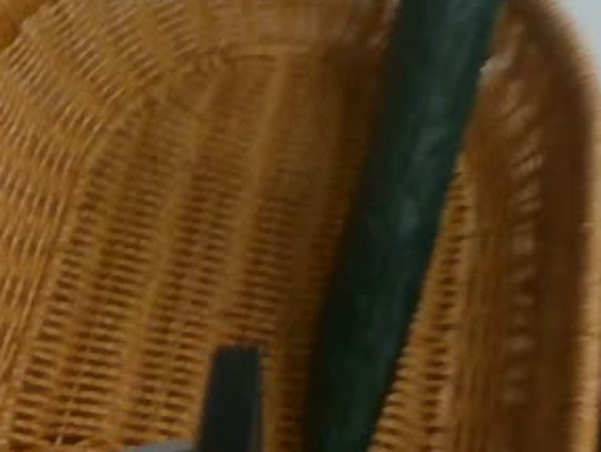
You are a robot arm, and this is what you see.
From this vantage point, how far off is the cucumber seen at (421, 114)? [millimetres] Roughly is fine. 440 mm
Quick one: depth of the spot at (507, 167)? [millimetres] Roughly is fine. 499 mm
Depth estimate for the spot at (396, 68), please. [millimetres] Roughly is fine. 449 mm
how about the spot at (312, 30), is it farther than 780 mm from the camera nope
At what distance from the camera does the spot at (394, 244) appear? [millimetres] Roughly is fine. 438 mm
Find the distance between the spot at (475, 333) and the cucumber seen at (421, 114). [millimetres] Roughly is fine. 89 mm
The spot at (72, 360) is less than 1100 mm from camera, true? yep
